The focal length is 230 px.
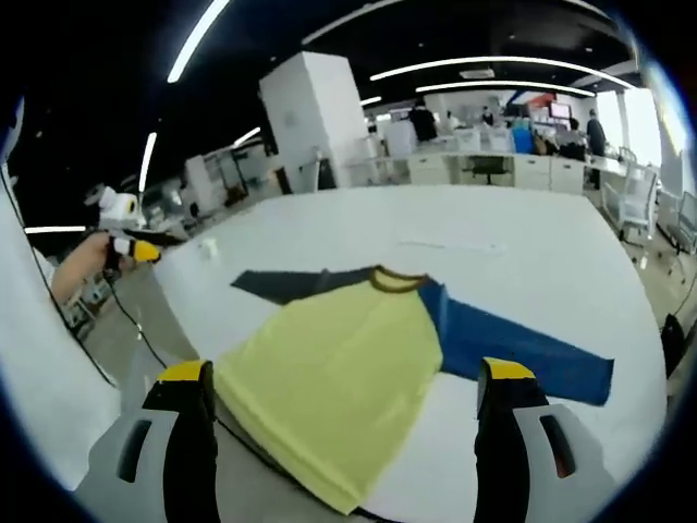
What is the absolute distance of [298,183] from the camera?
3437mm

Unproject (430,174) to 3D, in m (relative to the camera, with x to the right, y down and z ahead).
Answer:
(0.949, -0.954, 2.287)

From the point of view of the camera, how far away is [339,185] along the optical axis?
3015 mm

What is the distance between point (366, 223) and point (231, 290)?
51.4 centimetres

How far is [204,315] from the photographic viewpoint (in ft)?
1.848

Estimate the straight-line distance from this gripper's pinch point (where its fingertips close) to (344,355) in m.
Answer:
0.249

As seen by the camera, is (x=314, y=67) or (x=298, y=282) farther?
(x=314, y=67)

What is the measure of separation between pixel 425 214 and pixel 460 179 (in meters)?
2.607

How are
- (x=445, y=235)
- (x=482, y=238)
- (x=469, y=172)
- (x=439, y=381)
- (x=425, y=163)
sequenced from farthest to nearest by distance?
(x=469, y=172) > (x=425, y=163) > (x=445, y=235) > (x=482, y=238) > (x=439, y=381)

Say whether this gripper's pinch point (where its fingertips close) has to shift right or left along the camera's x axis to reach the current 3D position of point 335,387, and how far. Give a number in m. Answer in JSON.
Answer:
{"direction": "left", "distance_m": 0.023}

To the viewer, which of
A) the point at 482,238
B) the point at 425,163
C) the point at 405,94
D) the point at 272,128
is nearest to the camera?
the point at 482,238

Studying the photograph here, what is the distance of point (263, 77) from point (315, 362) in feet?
13.182

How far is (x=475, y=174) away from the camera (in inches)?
108.73

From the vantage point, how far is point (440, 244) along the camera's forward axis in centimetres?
57.8

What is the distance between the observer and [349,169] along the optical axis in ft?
10.038

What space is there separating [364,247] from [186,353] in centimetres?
56.5

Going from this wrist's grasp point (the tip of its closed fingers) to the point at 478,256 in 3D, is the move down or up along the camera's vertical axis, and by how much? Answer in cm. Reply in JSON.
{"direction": "up", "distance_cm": 6.8}

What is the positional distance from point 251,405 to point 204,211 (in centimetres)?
634.2

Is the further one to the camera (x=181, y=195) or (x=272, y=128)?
(x=181, y=195)

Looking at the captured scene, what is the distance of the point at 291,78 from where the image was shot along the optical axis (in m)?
2.429

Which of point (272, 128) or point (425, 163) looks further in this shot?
point (272, 128)

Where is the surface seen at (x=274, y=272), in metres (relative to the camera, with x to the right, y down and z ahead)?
(-0.208, 0.033, 0.674)

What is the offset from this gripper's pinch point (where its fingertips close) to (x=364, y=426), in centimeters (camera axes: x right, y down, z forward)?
(1.5, 15.7, 11.5)

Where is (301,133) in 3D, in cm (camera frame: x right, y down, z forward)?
(-61.1, -182.2, 288.7)

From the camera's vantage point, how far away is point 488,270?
43.6cm

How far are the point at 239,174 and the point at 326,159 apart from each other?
4135 millimetres

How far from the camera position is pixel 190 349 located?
17.59 inches
